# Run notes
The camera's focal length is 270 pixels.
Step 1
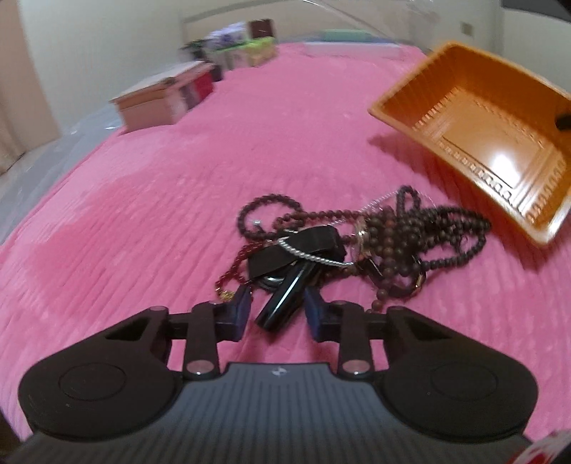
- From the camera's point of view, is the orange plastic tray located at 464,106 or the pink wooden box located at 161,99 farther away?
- Looks like the pink wooden box.
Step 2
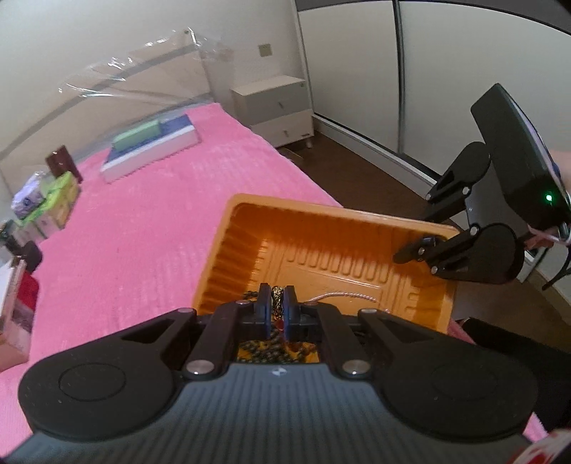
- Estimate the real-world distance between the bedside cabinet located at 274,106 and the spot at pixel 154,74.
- About 75.1 cm.
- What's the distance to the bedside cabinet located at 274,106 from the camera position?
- Roughly 145.2 cm from the viewpoint.
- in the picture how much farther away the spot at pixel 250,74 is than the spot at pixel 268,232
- Around 122.3 cm deeper.
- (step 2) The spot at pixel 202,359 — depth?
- 6.2 cm.
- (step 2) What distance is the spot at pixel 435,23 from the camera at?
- The depth is 66.1 cm.
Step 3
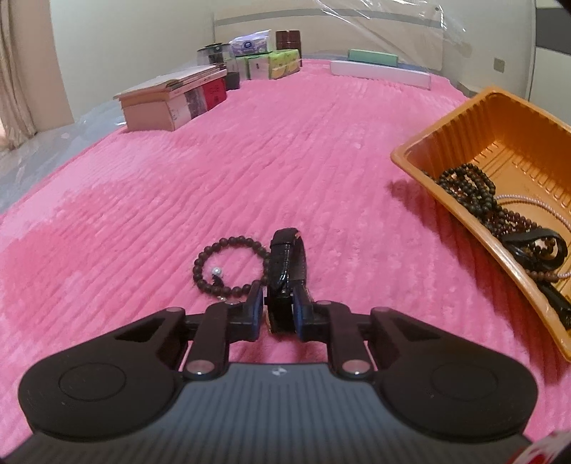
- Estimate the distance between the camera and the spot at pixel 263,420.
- It's about 4.3 cm away.
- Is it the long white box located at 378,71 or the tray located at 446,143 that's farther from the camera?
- The long white box, it's more distant.
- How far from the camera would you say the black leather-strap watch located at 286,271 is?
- It's about 14.5 cm away.
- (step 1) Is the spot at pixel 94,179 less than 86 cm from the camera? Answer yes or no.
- yes
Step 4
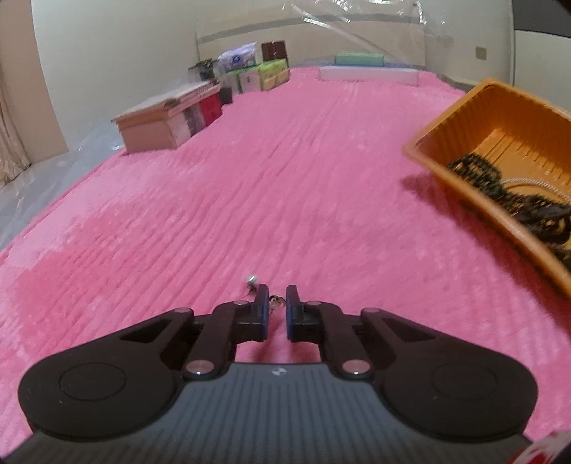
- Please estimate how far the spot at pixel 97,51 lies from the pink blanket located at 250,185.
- Just about 129.5 cm.
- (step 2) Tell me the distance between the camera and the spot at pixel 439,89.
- The camera is 84.0 cm from the spot at pixel 439,89.
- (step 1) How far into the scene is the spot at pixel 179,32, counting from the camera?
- The depth is 145.5 cm.
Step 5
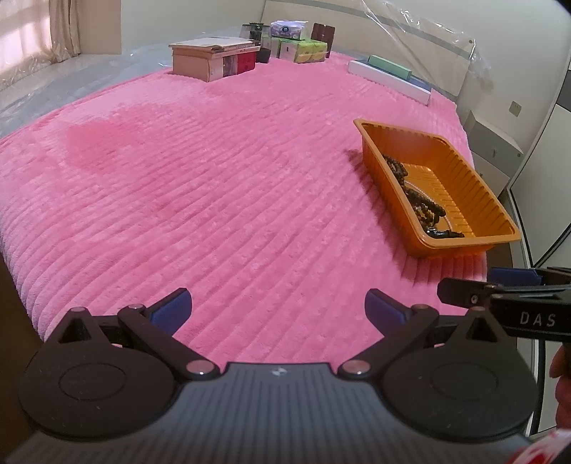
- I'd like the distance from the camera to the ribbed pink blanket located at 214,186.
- It's 32.4 cm away.
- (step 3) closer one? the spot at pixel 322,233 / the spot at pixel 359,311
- The spot at pixel 359,311 is closer to the camera.
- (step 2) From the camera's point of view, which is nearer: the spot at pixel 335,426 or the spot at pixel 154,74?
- The spot at pixel 335,426 is nearer the lens.
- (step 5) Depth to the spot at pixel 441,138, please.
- Estimated at 42.2 cm.
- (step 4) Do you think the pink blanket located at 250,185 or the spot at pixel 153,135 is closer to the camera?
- The pink blanket located at 250,185.
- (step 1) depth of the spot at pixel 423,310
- I'd say 16.0 cm.
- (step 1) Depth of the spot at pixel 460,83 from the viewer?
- Its depth is about 29.5 cm.
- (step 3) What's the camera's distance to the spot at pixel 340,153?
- Approximately 33.8 cm.
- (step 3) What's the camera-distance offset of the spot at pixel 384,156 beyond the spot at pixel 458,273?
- Just about 14.9 cm.
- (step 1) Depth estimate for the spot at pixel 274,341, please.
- About 16.5 cm.
